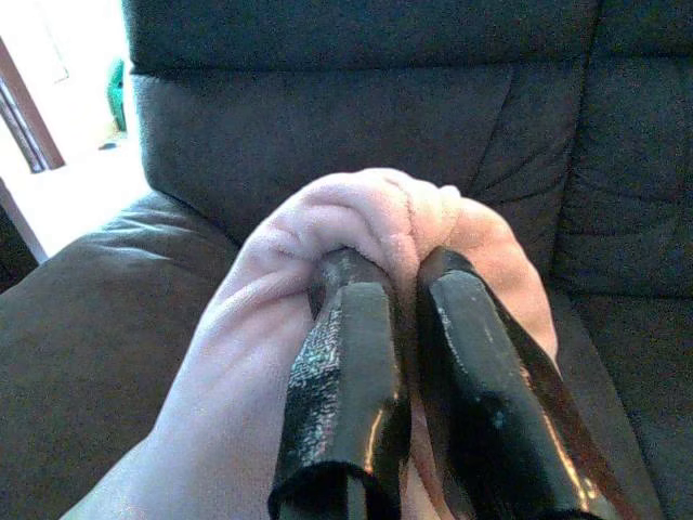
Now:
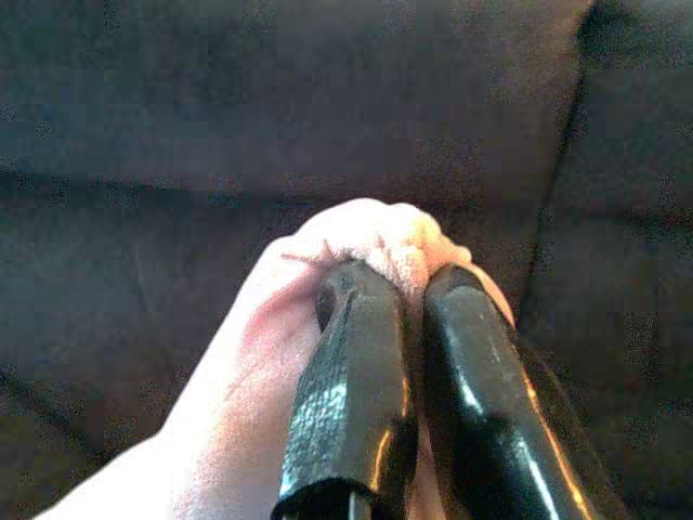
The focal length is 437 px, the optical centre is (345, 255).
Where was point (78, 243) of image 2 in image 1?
[255, 106]
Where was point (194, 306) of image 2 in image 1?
[334, 145]
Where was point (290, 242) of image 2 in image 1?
on the gripper
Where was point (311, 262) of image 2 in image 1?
moved
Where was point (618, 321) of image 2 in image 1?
[659, 138]
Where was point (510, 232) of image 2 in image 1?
[566, 74]
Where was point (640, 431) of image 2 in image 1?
[685, 236]
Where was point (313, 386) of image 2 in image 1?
on the gripper
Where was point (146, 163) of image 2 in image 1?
[305, 38]
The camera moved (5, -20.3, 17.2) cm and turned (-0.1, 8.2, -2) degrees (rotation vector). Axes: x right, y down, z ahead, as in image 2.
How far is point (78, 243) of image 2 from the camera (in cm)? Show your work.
Same point in image 1: (255, 106)
Lens distortion: small
With the camera's turn undone = (255, 106) rotated by (0.1, -8.2, 2) degrees = (193, 95)
Disparity in y = 95 - 243 = -148 px
Pixels from centre = 95 - 255 = -160 px
Depth = (focal length * move down - pixels from centre * move ahead) / disparity = (437 * (-20.3) - (-160) * 17.2) / (-148) = (-8871.1 - (-2752)) / (-148) = -6119.1 / (-148) = 41.3 cm
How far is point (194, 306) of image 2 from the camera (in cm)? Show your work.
Same point in image 1: (334, 145)
Lens distortion: small
With the camera's turn undone = (334, 145) rotated by (0.1, -8.2, 2) degrees = (275, 141)
Disparity in y = 141 - 306 = -165 px
Pixels from centre = 141 - 255 = -114 px
Depth = (focal length * move down - pixels from centre * move ahead) / disparity = (437 * (-20.3) - (-114) * 17.2) / (-165) = (-8871.1 - (-1960.8)) / (-165) = -6910.3 / (-165) = 41.9 cm
